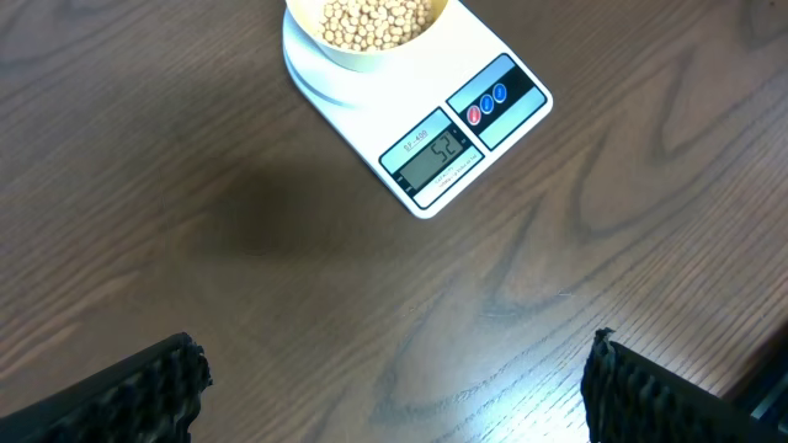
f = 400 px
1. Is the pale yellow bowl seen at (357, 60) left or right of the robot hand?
Left.
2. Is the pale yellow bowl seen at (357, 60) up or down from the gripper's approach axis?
To aim directly at the pale yellow bowl seen at (357, 60), the end effector must shift, in its own frame, up.
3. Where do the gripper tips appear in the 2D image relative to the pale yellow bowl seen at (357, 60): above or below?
In the 2D image, the gripper tips are below the pale yellow bowl seen at (357, 60).
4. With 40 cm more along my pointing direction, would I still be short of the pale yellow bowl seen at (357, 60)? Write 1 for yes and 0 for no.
0
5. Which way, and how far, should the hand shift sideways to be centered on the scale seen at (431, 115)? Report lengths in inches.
1.1 in right to line up with the scale seen at (431, 115).
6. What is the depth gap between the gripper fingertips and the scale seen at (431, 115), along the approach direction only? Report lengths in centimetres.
Still 25.6 cm.
